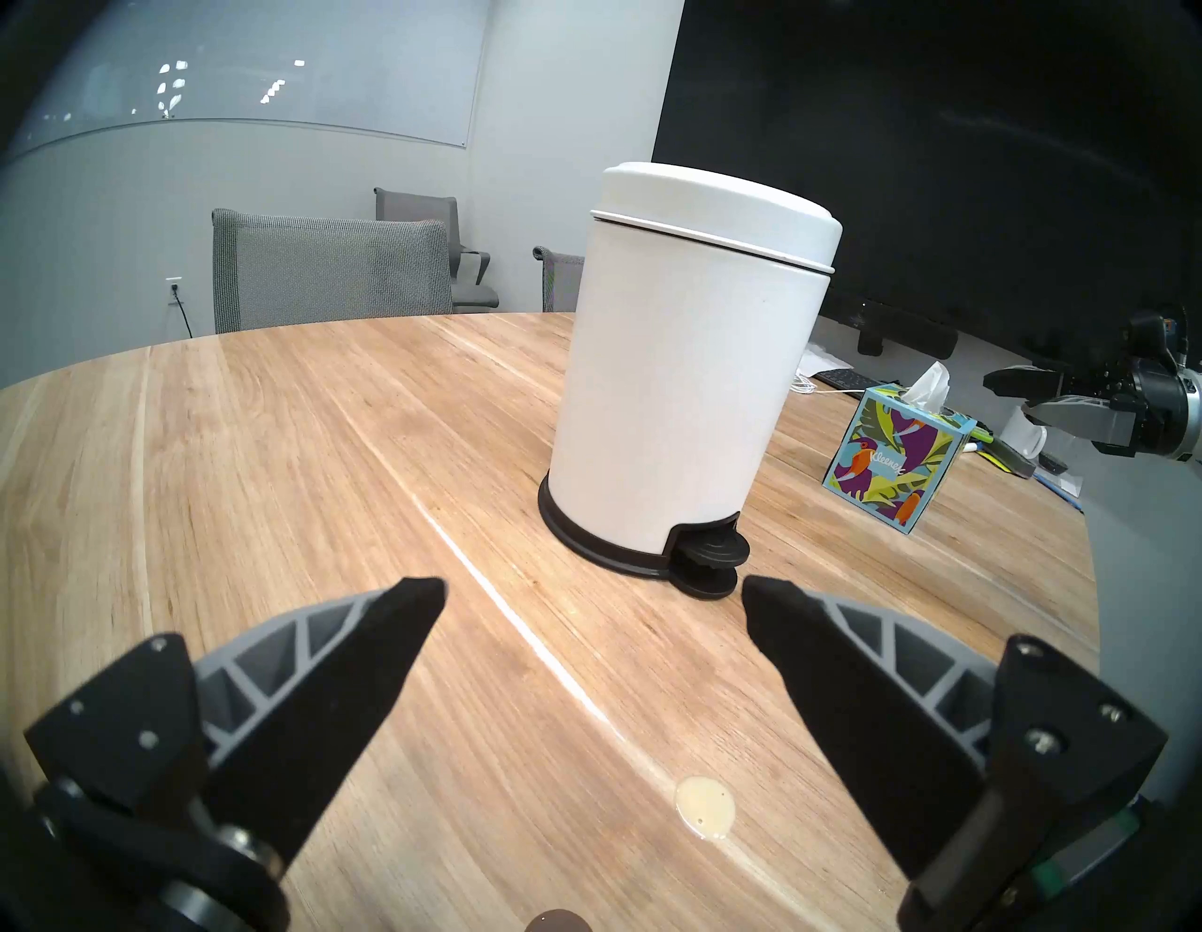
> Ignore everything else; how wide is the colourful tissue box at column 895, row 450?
11.2 cm.
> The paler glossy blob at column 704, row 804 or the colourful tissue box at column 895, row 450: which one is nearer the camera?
The paler glossy blob.
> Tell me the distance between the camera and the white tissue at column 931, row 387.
45.4 cm.
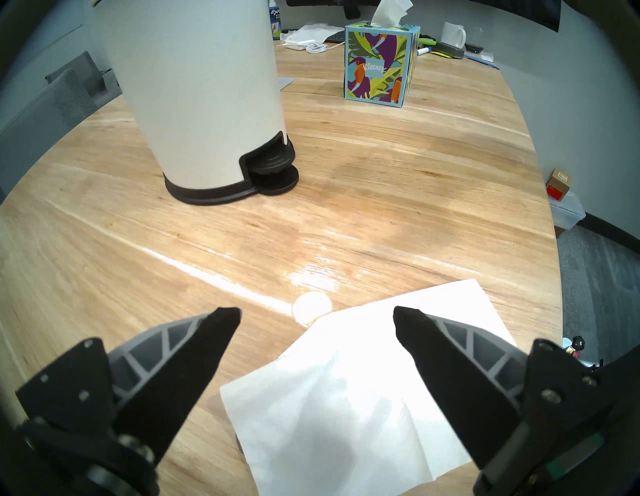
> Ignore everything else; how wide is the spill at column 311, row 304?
3.3 cm.
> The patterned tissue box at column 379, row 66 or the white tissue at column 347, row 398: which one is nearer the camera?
The white tissue.
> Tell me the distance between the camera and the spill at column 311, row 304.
20.2 cm.
